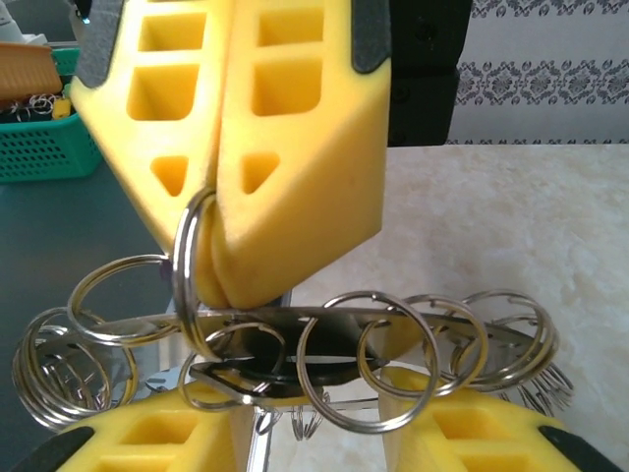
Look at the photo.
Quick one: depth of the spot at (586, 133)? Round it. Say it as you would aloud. sixty-six centimetres
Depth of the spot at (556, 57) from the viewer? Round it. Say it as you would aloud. fifty-nine centimetres
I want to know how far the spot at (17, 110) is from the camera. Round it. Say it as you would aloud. fifty-three centimetres
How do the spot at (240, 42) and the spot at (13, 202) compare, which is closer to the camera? the spot at (240, 42)
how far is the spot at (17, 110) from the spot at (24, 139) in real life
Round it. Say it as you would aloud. five centimetres
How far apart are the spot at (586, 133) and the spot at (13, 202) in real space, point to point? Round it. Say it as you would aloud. ninety-three centimetres
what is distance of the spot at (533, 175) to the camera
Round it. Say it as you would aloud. fifty-five centimetres
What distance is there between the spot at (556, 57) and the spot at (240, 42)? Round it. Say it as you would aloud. seventy centimetres
